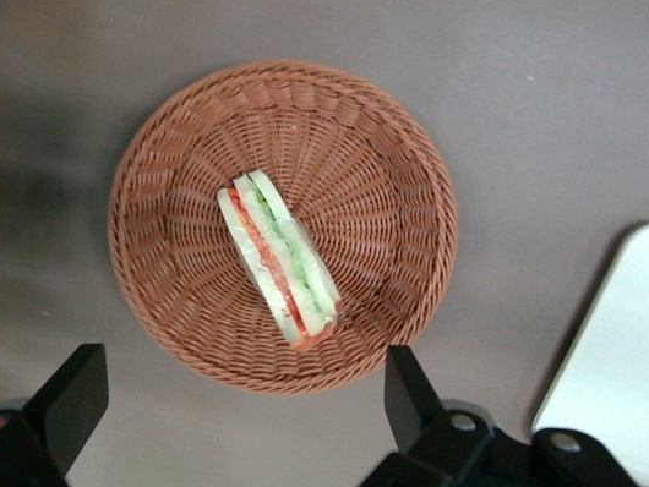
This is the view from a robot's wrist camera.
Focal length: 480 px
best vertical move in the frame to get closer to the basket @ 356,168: up
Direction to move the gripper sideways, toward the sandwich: right.
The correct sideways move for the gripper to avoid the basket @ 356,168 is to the left.
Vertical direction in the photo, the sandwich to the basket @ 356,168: up.
